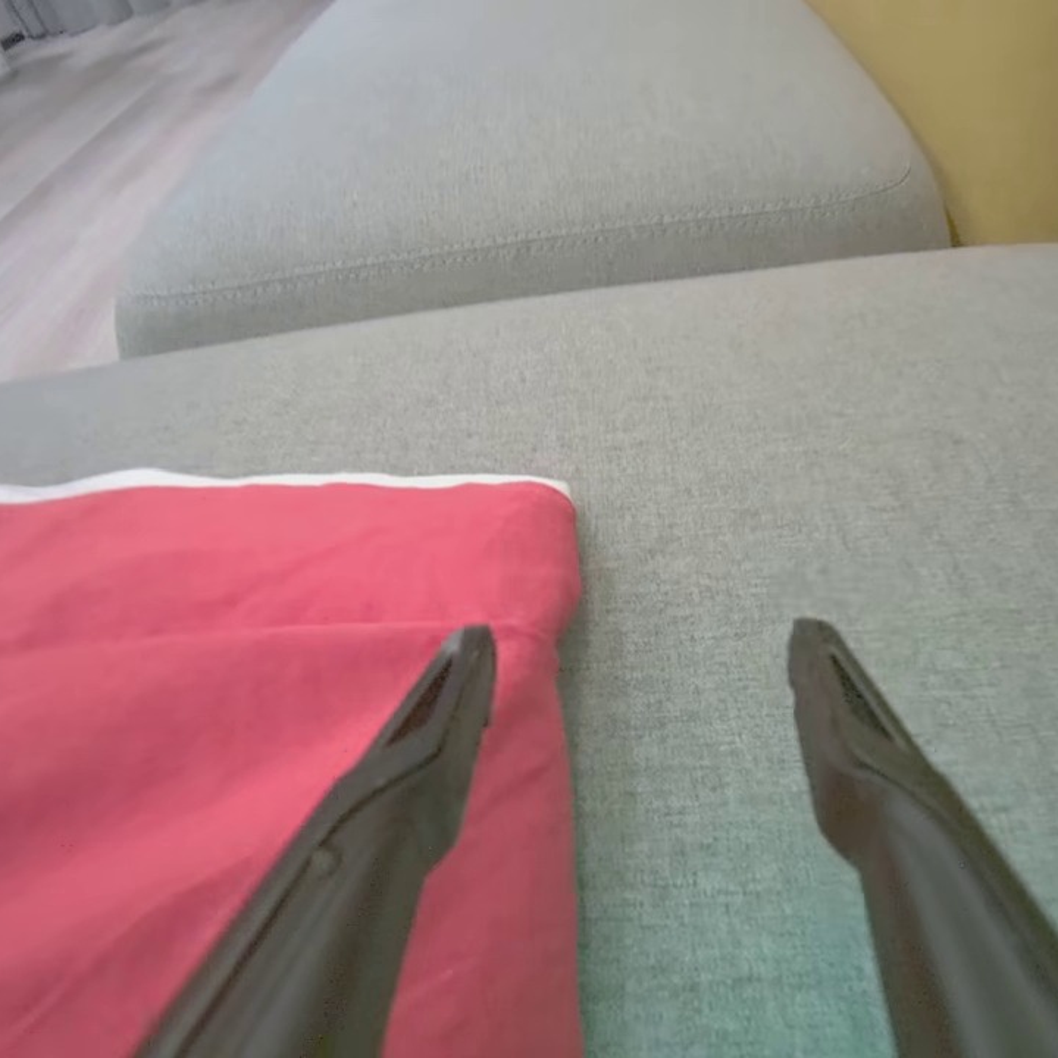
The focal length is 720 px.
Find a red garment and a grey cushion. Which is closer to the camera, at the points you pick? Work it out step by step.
Red garment: pixel (5, 798), depth ≈ 11.6 cm
Grey cushion: pixel (494, 149), depth ≈ 44.9 cm
Depths: 11.6 < 44.9
Closer to the camera: red garment
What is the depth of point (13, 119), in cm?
201.8
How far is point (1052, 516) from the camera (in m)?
0.194
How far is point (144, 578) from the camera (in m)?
0.148
